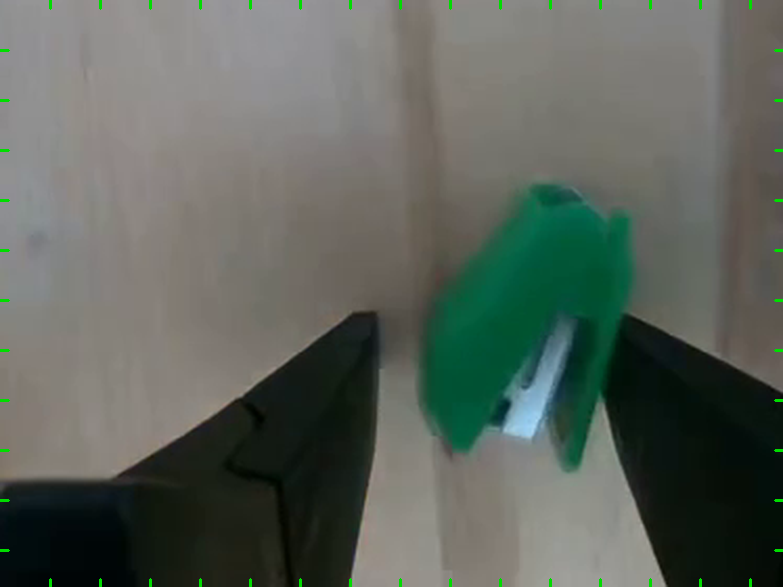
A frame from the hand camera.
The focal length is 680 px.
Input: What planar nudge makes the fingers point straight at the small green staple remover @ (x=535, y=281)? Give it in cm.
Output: Right: 0.5 cm, up: 1.4 cm
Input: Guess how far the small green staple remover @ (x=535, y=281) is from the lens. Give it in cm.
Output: Around 9.5 cm
